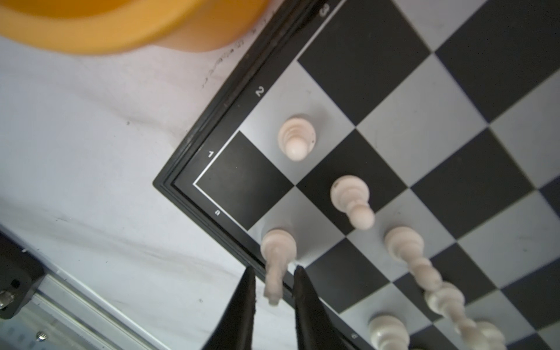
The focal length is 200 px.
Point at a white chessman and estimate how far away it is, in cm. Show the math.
Location: (348, 188)
Edge pixels: (345, 175), (357, 228)
Size in the image = sqrt((357 - 345)^2 + (228 - 175)^2) = 54 px
Real size: about 2.3 cm
Depth = focal length * real size / size in the image = 200 * 2.3 / 54 = 8.5 cm
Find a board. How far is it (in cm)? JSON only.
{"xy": [423, 84], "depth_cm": 7.5}
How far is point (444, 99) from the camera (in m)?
0.076
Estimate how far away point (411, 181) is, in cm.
8.6
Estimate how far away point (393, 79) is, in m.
0.076
